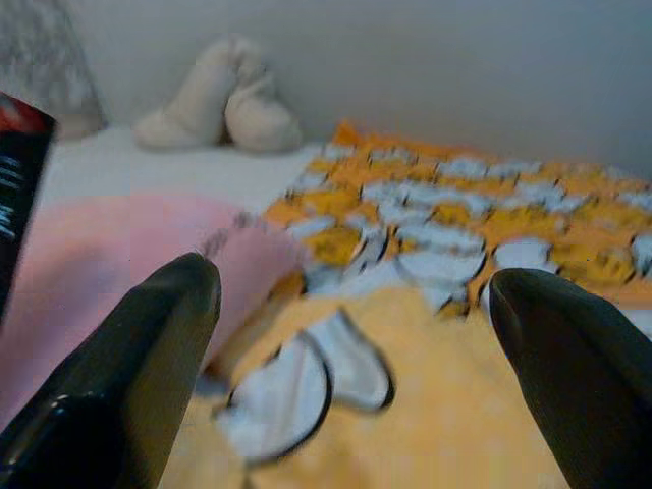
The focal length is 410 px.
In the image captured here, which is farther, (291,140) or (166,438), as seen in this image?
(291,140)

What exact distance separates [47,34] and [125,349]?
5.085 feet

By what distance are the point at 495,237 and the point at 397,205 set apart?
19.1cm

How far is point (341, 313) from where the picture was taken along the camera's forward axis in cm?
36.2

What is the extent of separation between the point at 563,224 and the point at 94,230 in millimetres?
685

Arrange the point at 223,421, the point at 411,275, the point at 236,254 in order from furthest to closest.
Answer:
the point at 411,275 > the point at 236,254 > the point at 223,421

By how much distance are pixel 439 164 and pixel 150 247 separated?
2.708 ft

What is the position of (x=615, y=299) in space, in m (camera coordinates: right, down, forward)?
(0.332, 0.063, 0.473)

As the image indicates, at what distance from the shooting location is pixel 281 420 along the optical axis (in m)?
0.279

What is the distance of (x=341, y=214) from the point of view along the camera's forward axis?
70.9 cm

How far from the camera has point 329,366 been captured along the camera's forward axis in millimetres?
306

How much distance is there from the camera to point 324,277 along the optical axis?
51.0cm

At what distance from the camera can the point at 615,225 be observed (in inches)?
27.16

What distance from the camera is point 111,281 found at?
0.280 m

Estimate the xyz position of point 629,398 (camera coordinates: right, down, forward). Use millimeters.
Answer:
(44, 23, 61)

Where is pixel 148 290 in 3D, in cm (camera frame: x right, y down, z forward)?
(-3.3, 0.9, 7.7)

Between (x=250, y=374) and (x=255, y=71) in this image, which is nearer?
(x=250, y=374)

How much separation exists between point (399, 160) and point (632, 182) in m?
0.510

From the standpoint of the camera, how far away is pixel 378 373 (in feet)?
0.967

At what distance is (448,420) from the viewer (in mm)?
257

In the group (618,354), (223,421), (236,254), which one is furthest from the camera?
(236,254)

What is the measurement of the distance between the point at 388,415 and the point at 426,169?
2.542ft

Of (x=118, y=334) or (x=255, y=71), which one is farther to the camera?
(x=255, y=71)
